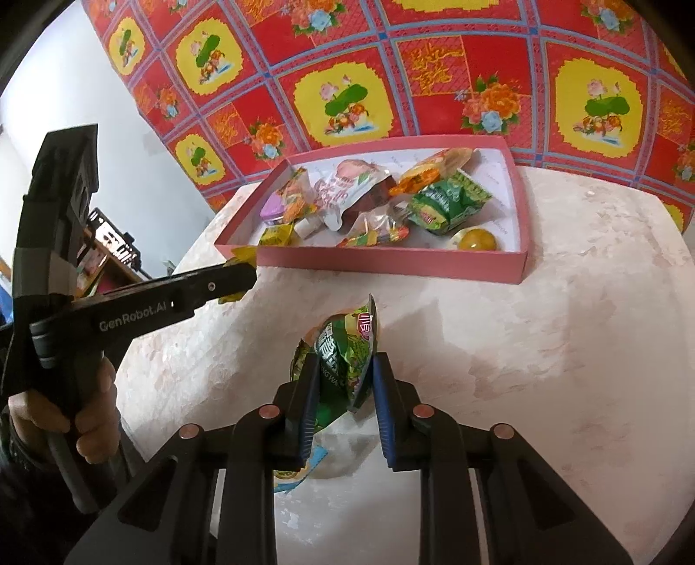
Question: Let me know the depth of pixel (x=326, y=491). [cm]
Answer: 12cm

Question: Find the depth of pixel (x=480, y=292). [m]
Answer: 0.16m

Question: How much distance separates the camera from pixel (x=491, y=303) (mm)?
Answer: 155mm

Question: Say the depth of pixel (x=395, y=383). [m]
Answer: 0.09m

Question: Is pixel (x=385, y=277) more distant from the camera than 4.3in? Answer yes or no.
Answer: Yes

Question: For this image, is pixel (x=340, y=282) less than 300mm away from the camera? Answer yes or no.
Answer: Yes

